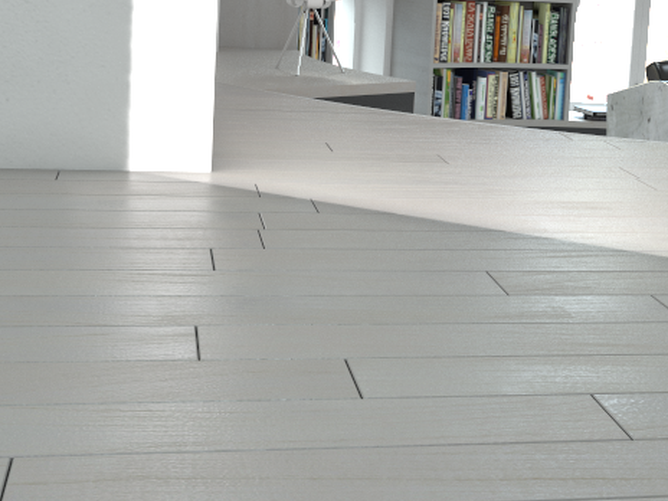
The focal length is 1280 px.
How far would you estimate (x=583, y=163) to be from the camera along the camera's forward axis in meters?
2.92

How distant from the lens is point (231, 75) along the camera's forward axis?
14.2 ft

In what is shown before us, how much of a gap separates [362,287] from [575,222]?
627mm

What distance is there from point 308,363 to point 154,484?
0.36 meters

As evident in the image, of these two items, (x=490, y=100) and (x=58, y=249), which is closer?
(x=58, y=249)

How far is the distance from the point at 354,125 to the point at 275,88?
77 centimetres

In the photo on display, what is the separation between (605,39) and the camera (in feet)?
107

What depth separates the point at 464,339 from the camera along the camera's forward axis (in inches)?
63.0

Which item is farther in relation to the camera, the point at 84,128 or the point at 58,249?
the point at 84,128

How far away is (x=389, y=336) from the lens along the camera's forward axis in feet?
5.25

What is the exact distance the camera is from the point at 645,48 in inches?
309

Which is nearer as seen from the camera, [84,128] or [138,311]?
[138,311]

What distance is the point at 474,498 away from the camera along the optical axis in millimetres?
1154

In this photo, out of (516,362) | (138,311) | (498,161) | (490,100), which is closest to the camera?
(516,362)

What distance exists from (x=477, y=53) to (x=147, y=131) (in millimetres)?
4921

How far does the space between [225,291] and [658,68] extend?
4296 millimetres

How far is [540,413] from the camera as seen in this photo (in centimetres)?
136

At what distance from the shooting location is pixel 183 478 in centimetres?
118

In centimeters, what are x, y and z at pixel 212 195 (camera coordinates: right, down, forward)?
(-22, -10, 239)

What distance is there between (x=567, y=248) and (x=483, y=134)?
1228 millimetres

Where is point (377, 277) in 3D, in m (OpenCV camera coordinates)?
(0.06, 0.04, 1.87)

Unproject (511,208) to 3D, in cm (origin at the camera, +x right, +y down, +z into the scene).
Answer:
(33, -8, 239)

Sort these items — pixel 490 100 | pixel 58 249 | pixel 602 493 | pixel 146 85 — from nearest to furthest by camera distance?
pixel 602 493 → pixel 58 249 → pixel 146 85 → pixel 490 100
